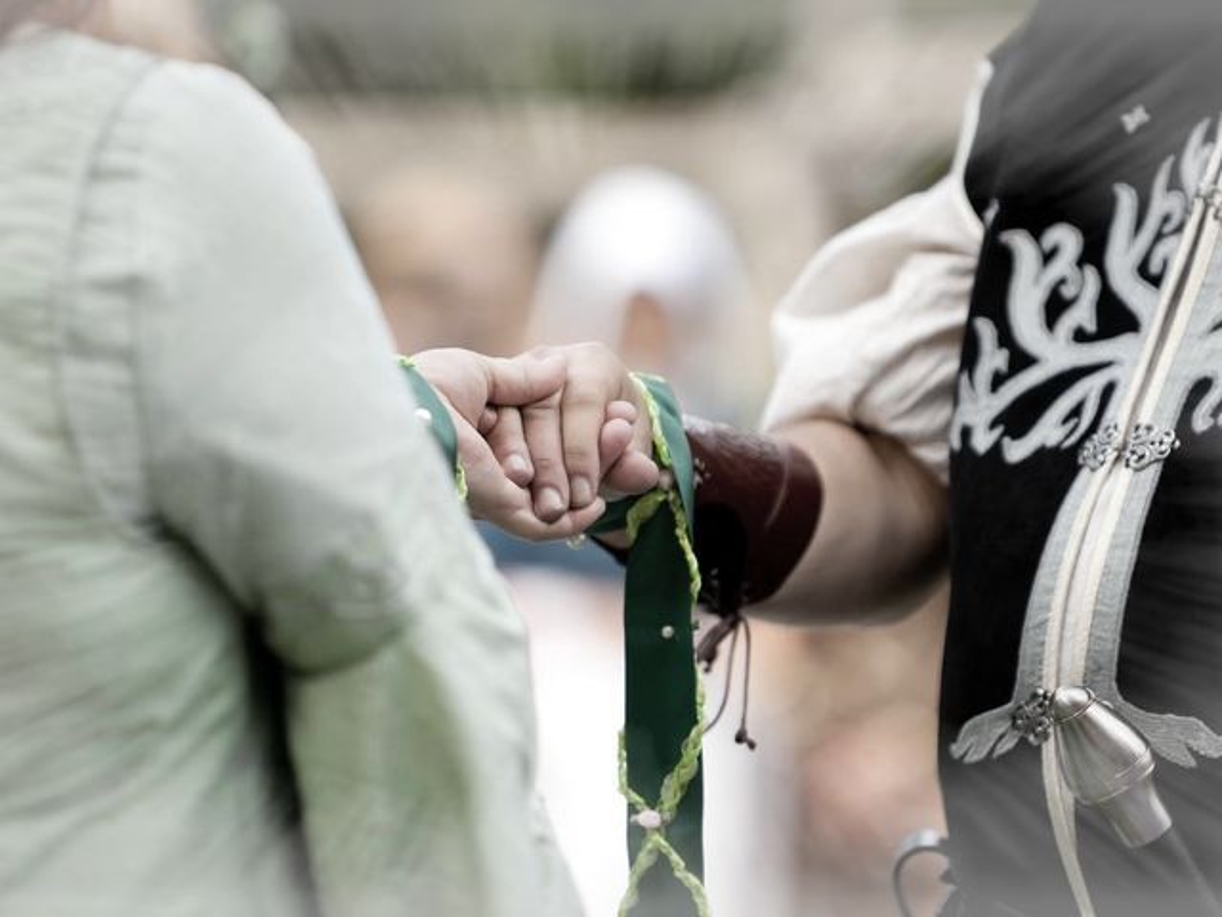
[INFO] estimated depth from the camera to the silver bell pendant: 4.5 feet
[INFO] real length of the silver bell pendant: 0.3 feet
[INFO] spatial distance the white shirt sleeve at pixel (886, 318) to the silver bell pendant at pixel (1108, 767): 1.3 feet
